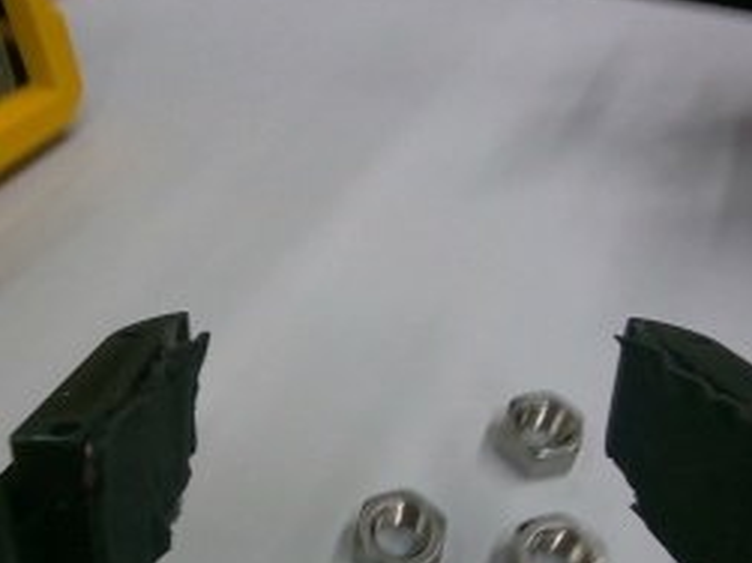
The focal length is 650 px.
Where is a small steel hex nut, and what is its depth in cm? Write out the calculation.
Position in the image: (399, 531)
Opposite edges: (355, 540), (441, 540)
Size in the image = 441 - 355 = 86 px
Actual size ≈ 2.1 cm
Distance from the camera = focal length · actual size / size in the image = 650 · 2.1 / 86 = 15.9 cm
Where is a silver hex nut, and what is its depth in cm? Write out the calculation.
Position in the image: (537, 429)
Opposite edges: (516, 469), (564, 401)
Size in the image = √((564 - 516)² + (469 - 401)²) = 83 px
Actual size ≈ 2.4 cm
Distance from the camera = focal length · actual size / size in the image = 650 · 2.4 / 83 = 18.8 cm
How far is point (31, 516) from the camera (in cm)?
7.0
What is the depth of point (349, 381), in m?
0.202
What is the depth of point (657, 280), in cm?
23.8
